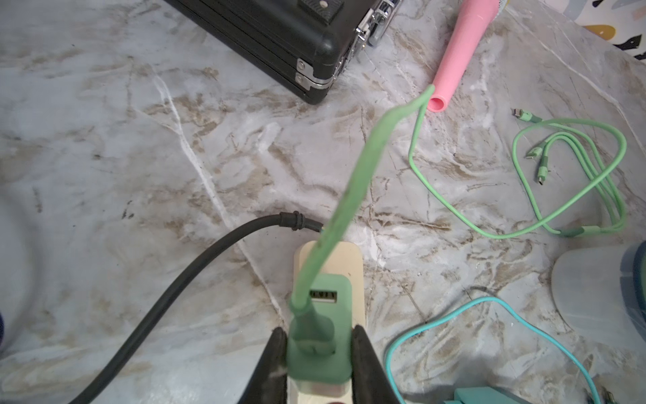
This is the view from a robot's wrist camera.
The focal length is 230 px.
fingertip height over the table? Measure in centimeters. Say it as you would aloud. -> Eight centimetres
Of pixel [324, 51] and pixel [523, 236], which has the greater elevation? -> Pixel [324, 51]
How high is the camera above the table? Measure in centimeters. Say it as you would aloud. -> Eighteen centimetres
